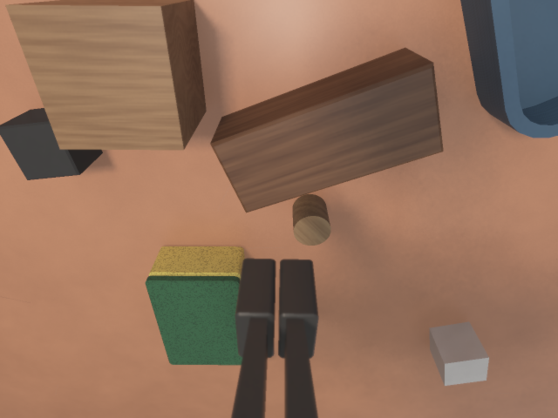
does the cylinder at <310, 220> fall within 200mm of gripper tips Yes.
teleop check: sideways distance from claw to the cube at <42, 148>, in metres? 0.114m to the left.
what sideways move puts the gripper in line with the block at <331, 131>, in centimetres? 2.2cm to the right.
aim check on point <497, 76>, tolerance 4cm No.
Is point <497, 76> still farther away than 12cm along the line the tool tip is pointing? No.
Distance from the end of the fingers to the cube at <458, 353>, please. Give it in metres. 0.223m.
